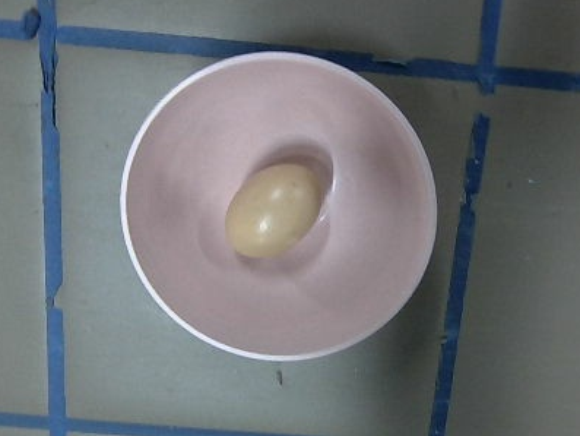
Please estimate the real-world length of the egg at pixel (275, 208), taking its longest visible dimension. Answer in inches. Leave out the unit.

2.3

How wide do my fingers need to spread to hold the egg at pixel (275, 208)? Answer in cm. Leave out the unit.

4.1

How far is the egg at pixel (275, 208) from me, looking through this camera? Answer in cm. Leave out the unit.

35.1

